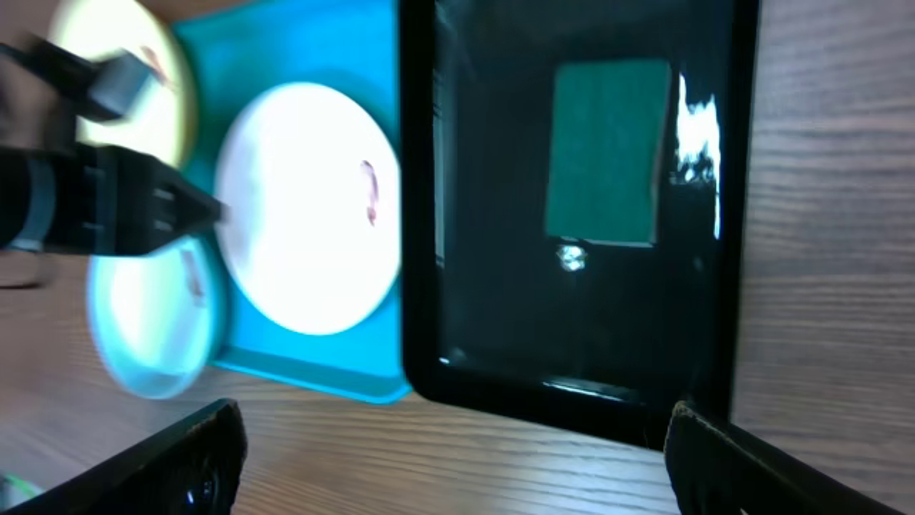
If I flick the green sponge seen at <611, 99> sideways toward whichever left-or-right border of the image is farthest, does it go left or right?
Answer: left
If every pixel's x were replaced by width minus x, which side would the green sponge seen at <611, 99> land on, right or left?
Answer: left
